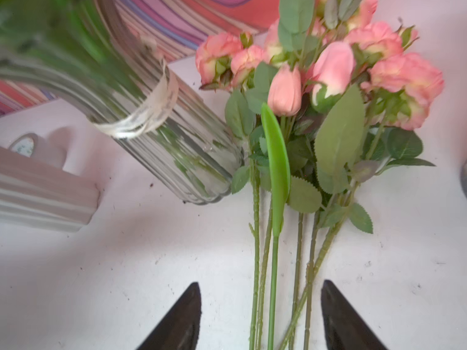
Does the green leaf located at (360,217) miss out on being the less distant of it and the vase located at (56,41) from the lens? Yes
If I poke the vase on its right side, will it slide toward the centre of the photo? No
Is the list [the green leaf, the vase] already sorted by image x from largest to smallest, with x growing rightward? Yes
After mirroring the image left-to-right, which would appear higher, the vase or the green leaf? The vase
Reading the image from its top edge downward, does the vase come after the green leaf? No
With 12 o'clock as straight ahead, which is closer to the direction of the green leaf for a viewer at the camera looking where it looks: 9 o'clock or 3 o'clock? 3 o'clock
